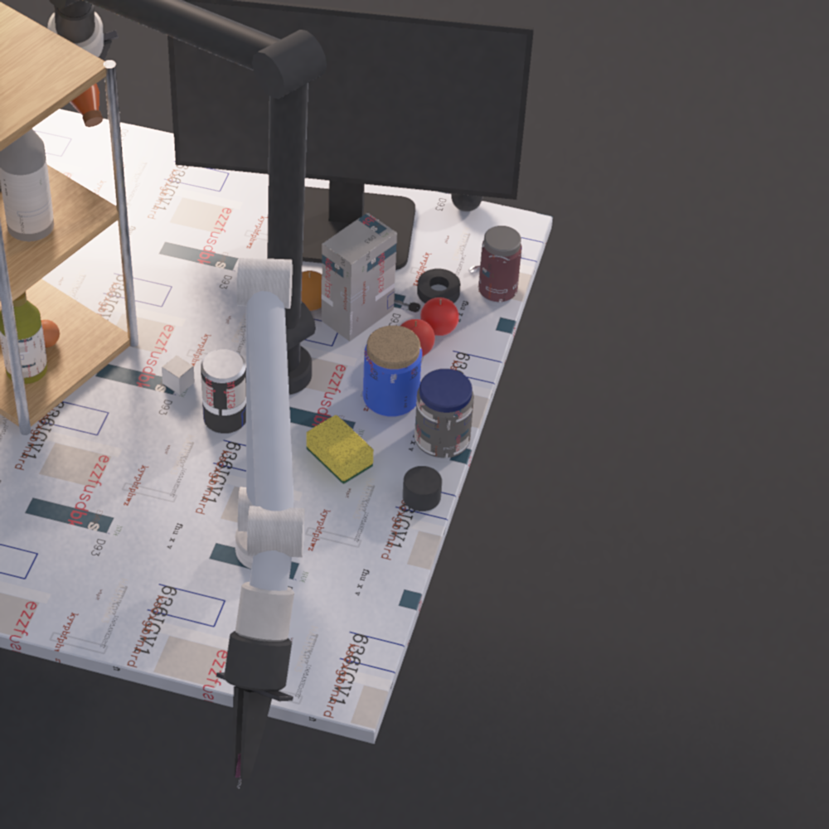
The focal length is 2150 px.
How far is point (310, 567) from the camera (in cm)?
304.2
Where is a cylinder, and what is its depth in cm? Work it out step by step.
Location: (422, 488)
Edges: (421, 511), (423, 466)
Span in the image = √((423 − 421)² + (511 − 466)²) = 45 px
True span ≈ 6.5 cm
Distance = focal length × true span ÷ span in the image = 2150 × 6.5 ÷ 45 = 310.6 cm
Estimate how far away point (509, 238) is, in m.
3.333
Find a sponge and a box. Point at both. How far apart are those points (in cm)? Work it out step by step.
Sponge: at (339, 448), depth ≈ 313.9 cm
Box: at (358, 276), depth ≈ 324.3 cm
Offset across the image ≈ 26.0 cm
Depth offset = 324.3 − 313.9 = 10.4 cm
Total distance = √(offset across the image² + depth offset²) = √(26.0² + 10.4²) = 28.0 cm
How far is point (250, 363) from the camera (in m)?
2.743
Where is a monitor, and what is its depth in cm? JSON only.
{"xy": [366, 110], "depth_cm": 330.2}
